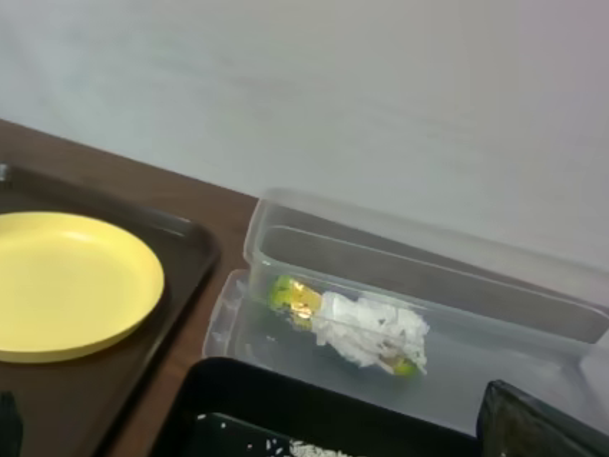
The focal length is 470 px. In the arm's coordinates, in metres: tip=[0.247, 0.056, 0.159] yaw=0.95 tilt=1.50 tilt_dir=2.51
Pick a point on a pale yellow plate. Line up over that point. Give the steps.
Pale yellow plate: at (35, 285)
Spot straight below the gripper: below the picture
Error right in the picture ≈ -0.141 m
Error up in the picture ≈ 0.247 m
Picture right, in the arm's axes = (cos(yaw), sin(yaw)) = (cos(0.95), sin(0.95)) = (0.582, 0.813)
Picture up, in the arm's axes = (-sin(yaw), cos(yaw)) = (-0.813, 0.582)
Move = error right * picture right + error up * picture up = -0.141 * (0.582, 0.813) + 0.247 * (-0.813, 0.582) = (-0.283, 0.029) m
New position = tip + move = (0.247, 0.056) + (-0.283, 0.029) = (-0.036, 0.085) m
Distance to move = sqrt((-0.283)^2 + 0.029^2) = 0.284 m
Lined up before the move (within 0.02 m)? 0.284 >= 0.02, so no
